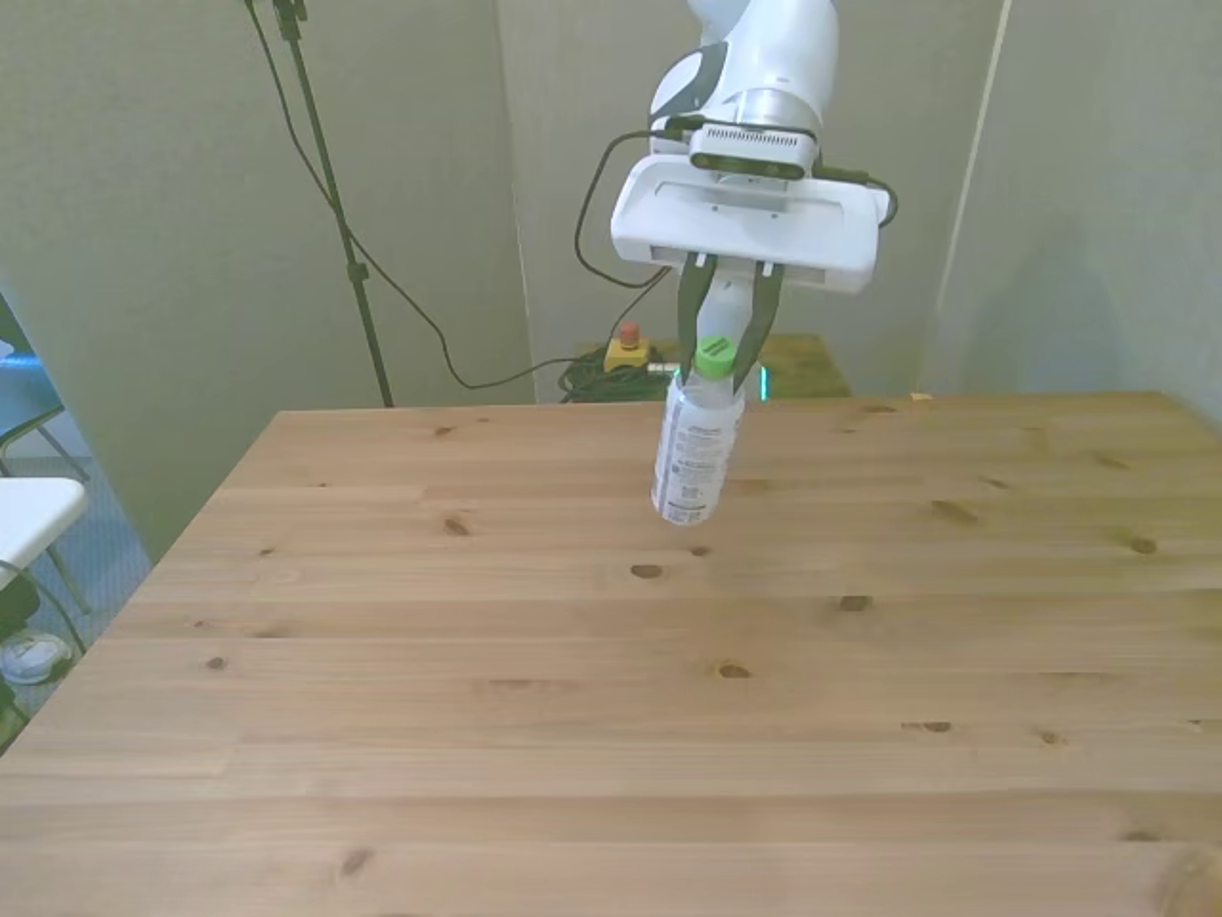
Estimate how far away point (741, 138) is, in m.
0.551
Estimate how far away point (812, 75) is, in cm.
56.8
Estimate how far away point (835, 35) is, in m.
0.588
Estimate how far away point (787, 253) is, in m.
0.547
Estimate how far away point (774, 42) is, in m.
0.565
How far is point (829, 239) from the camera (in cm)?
54.5
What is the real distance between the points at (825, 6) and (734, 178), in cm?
16.2
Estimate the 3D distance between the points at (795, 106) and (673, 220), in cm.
12.2
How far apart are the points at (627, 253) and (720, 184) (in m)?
0.086
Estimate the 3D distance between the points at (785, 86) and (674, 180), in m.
0.105
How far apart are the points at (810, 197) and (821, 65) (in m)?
0.108
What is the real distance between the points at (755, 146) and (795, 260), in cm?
8.9
